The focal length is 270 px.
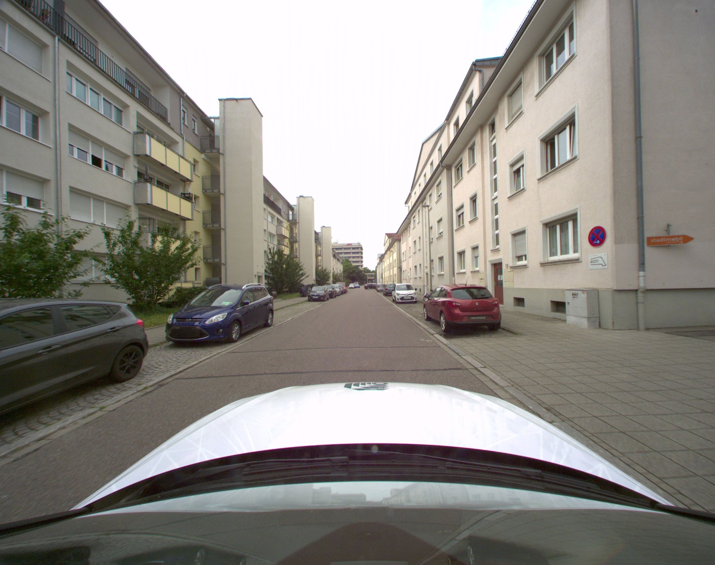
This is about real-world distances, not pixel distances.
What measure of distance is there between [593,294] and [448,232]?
1303 cm

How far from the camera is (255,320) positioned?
9208 mm

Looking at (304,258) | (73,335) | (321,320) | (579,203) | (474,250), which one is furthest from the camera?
(304,258)

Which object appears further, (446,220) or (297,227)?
(297,227)

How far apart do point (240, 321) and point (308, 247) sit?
38.2 metres

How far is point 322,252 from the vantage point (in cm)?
6937

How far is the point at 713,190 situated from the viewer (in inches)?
275

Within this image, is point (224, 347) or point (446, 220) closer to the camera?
point (224, 347)

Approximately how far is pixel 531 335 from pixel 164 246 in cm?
1607

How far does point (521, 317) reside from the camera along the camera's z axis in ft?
31.5

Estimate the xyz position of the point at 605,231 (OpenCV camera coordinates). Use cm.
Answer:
(661, -133, 728)

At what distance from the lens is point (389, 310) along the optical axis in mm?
14822

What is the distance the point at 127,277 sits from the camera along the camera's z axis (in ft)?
39.1

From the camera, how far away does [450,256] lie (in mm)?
19865

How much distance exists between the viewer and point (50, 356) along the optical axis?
136 inches

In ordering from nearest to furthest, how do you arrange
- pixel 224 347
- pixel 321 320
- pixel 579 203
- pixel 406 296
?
pixel 224 347 → pixel 579 203 → pixel 321 320 → pixel 406 296

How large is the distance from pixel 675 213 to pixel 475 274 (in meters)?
9.17

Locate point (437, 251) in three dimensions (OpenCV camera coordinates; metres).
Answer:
(6.42, -2.52, 23.02)

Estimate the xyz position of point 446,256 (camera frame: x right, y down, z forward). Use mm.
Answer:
(6392, -1814, 20343)

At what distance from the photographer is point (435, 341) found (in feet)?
22.1

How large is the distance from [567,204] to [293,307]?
51.5ft

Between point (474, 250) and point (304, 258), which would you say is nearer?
point (474, 250)

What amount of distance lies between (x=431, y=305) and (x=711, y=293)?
720cm
